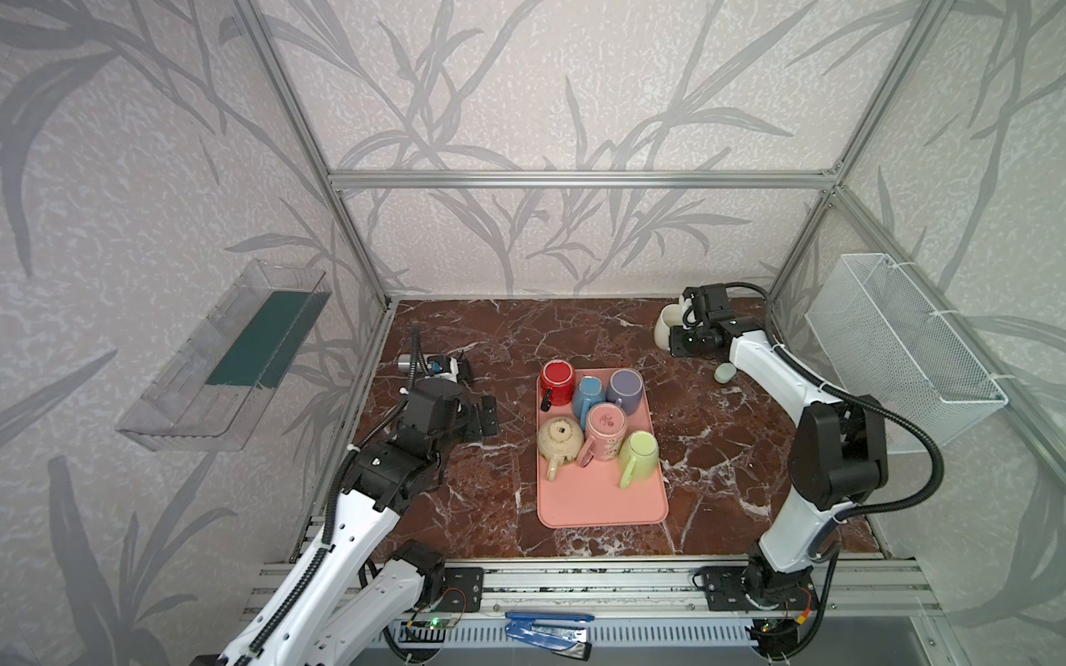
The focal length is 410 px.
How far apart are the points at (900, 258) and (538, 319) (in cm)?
83.7
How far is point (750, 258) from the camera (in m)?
1.184
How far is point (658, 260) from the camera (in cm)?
118.7
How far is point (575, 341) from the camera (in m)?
1.140
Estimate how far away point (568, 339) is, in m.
1.152
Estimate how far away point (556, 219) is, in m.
1.083
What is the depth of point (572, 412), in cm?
99.9
